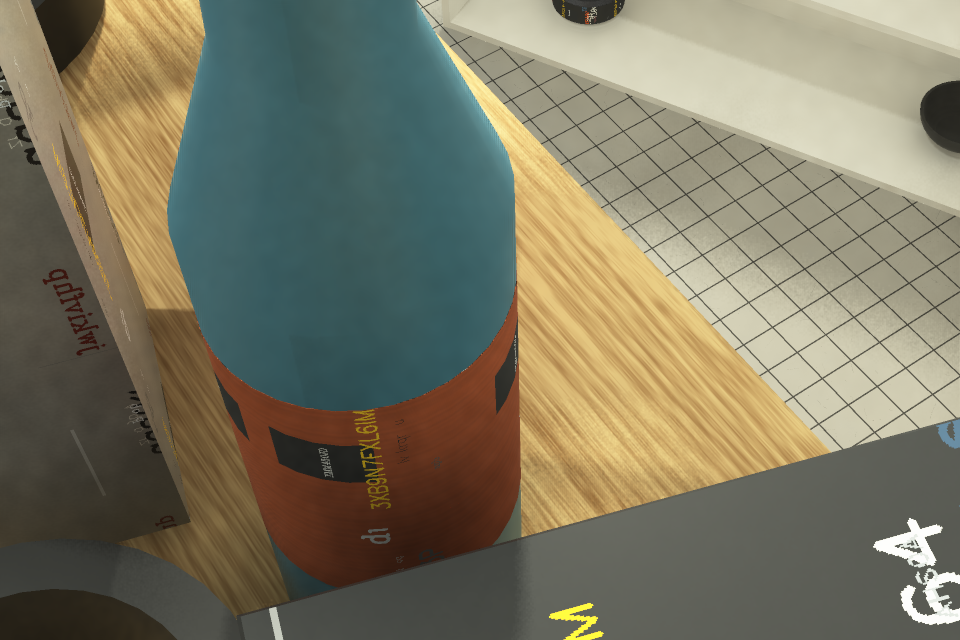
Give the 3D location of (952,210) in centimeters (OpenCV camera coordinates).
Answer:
(49.1, -11.4, 152.4)

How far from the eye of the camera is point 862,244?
1509mm

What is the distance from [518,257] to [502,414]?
5.37 inches

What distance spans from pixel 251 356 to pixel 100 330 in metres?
0.066

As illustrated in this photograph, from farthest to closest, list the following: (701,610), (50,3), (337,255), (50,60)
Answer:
1. (50,3)
2. (50,60)
3. (701,610)
4. (337,255)

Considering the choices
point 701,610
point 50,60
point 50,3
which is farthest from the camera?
point 50,3

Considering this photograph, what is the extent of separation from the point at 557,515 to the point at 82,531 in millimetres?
118

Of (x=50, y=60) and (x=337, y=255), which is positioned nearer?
(x=337, y=255)

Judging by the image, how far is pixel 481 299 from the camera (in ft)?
0.812

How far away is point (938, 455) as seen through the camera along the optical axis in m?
0.270

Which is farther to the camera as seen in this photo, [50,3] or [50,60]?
[50,3]

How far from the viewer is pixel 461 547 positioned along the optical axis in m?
0.309

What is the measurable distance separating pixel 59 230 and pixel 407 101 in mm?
89

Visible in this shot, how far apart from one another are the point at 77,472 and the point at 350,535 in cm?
8.1

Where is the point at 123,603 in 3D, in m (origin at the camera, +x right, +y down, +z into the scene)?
(-0.075, 0.060, 0.308)

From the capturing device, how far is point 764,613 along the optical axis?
253mm

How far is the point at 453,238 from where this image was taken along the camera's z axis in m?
0.234

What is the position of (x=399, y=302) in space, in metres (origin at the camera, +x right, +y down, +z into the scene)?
(-0.013, -0.003, 0.234)

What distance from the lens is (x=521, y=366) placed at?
39.6cm

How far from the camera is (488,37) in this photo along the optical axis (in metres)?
1.690

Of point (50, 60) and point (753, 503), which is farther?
point (50, 60)

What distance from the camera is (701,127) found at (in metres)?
1.610

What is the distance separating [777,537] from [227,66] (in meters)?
0.127
